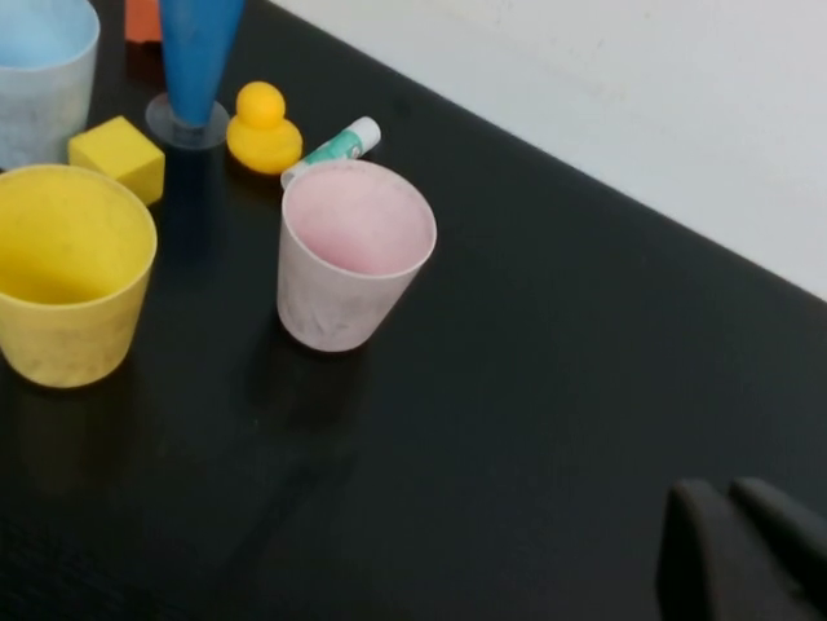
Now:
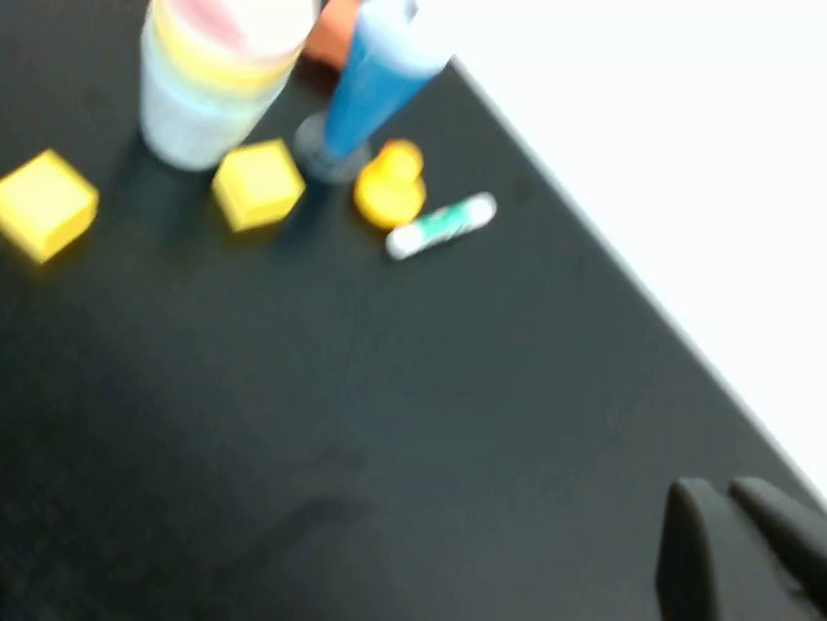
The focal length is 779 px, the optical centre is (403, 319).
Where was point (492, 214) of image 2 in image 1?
[379, 133]
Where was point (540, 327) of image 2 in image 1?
[473, 221]
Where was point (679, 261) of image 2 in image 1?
[583, 118]
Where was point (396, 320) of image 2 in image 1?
hidden
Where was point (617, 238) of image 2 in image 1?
[515, 124]
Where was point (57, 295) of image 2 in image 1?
out of view
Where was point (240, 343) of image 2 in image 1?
[157, 328]
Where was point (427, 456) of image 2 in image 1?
[405, 375]
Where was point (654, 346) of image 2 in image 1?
[594, 205]
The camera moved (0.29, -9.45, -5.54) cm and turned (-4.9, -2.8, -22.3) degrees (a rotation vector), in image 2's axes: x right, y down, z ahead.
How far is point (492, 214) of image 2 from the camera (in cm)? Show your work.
In image 1: (379, 133)
Lens distortion: small
With the camera's turn undone = (379, 133) rotated by (4.9, 2.8, 22.3) degrees = (503, 75)
Parallax in y = 75 - 214 = -139 px
Pixels from centre = 75 - 319 = -244 px
Depth = (focal length · move down - pixels from centre · move ahead) / parallax = (779 · (-9.45) - (-244) · (-5.54)) / (-139) = (-7361.55 - 1351.76) / (-139) = -8713.31 / (-139) = 62.7 cm
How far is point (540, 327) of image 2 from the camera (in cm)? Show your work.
In image 1: (473, 221)
Lens distortion: small
With the camera's turn undone = (473, 221) rotated by (4.9, 2.8, 22.3) degrees = (557, 195)
Parallax in y = 195 - 327 = -132 px
Pixels from centre = 195 - 319 = -124 px
Depth = (focal length · move down - pixels from centre · move ahead) / parallax = (779 · (-9.45) - (-124) · (-5.54)) / (-132) = (-7361.55 - 686.96) / (-132) = -8048.51 / (-132) = 61.0 cm
